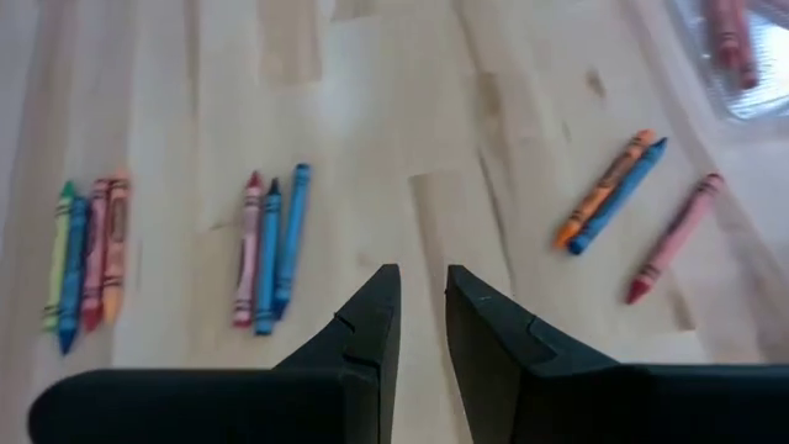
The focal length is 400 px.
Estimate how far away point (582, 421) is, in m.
0.047
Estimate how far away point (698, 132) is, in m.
0.238
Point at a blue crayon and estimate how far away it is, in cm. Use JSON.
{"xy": [614, 202], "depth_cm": 22.1}
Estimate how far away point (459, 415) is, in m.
0.198
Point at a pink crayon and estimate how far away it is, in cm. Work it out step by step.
Pixel: (242, 307)
Opposite edges: (241, 327), (257, 173)
Apparent span = sqrt((257 - 241)**2 + (327 - 173)**2) = 155 px
Real span ~ 9.1 cm
Distance = focal length * real span / apparent span = 400 * 9.1 / 155 = 23.5 cm
